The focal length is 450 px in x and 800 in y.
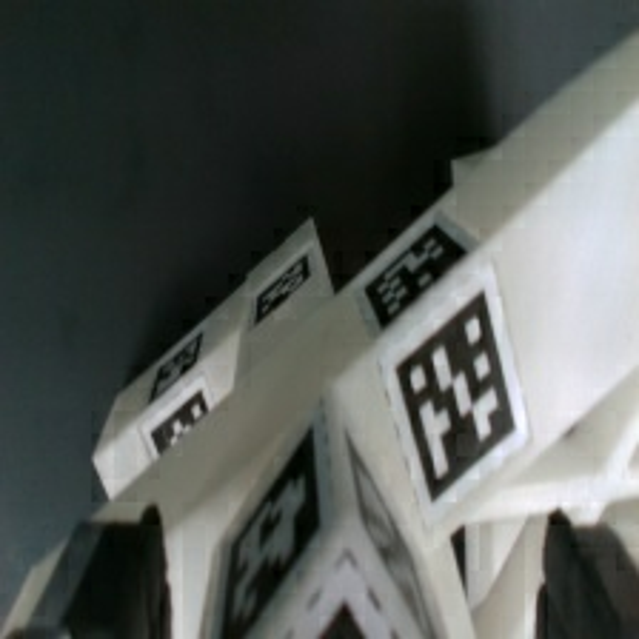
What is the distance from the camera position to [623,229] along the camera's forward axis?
0.289 ft

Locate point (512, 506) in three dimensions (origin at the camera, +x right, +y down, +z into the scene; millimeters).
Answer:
(43, 25, 104)

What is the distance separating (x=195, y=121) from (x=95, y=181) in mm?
40

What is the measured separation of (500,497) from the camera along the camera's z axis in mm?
103

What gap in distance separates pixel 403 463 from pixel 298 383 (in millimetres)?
24

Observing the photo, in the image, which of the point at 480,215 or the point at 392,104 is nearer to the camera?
the point at 480,215

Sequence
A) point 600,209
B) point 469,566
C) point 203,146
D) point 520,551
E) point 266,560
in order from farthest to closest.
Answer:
1. point 469,566
2. point 203,146
3. point 520,551
4. point 600,209
5. point 266,560

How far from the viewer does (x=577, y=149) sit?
8.7 cm

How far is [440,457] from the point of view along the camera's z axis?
0.092 metres

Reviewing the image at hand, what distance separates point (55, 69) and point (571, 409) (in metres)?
0.175

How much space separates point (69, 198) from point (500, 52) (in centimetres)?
17.0

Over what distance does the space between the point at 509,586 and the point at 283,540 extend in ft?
0.253

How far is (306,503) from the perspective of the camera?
2.59 inches

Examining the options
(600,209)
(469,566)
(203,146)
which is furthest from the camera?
(469,566)

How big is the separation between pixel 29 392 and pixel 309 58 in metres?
0.134

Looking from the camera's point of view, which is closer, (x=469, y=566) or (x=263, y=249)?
(x=263, y=249)

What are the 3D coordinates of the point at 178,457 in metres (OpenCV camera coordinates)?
(-0.035, 0.019, 0.107)

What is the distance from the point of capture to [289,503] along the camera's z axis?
0.230ft

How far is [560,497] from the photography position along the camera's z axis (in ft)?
0.347

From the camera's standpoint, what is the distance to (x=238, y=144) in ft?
0.572

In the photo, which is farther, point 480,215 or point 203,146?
point 203,146

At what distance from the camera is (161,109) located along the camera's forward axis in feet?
0.556

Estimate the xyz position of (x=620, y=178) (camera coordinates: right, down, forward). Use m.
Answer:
(0.057, -0.015, 0.086)
